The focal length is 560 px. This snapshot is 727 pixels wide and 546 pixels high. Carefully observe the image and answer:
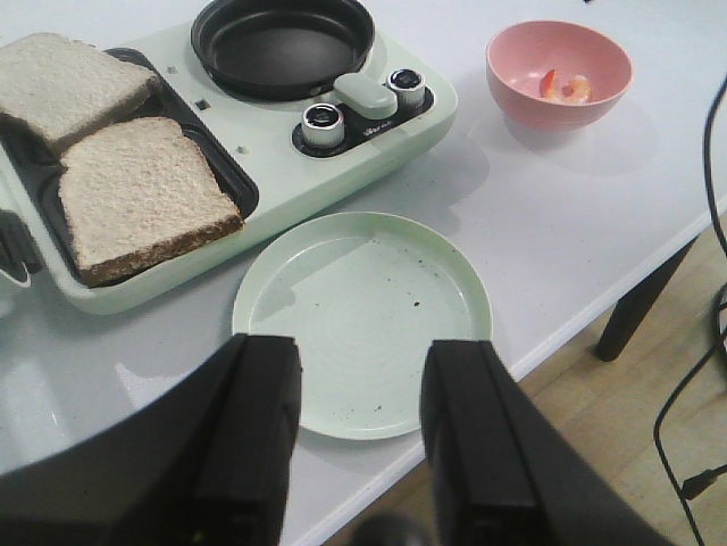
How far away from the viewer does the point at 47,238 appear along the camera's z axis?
15.13 inches

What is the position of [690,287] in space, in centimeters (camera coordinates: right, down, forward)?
(83.4, 10.1, 143.9)

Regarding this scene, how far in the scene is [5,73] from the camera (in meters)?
0.464

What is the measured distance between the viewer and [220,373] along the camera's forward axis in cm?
9.6

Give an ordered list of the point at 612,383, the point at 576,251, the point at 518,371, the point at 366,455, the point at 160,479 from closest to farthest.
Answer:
the point at 160,479
the point at 366,455
the point at 518,371
the point at 576,251
the point at 612,383

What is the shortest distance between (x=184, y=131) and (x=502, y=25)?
41.2cm

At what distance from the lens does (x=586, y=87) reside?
55.8 cm

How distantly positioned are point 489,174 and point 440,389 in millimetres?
437

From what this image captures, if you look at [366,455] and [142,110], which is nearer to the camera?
[366,455]

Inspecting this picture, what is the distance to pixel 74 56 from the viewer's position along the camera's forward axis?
0.481 meters

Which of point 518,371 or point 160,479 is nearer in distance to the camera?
point 160,479

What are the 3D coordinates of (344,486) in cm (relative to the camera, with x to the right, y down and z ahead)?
(-1.2, 14.8, 34.9)

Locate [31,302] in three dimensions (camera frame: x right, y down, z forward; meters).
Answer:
(-0.250, 0.041, 0.422)

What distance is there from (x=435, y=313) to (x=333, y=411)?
0.105 m

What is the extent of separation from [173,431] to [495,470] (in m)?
0.045

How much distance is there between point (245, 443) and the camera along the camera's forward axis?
0.082m

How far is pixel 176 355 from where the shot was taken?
15.58 inches

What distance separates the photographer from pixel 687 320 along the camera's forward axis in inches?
54.34

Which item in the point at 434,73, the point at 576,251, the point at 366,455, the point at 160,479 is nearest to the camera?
the point at 160,479

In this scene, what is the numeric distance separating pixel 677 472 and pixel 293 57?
45.22 inches

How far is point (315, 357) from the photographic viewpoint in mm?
393

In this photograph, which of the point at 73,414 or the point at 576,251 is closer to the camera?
the point at 73,414

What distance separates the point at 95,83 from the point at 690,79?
1.933 feet
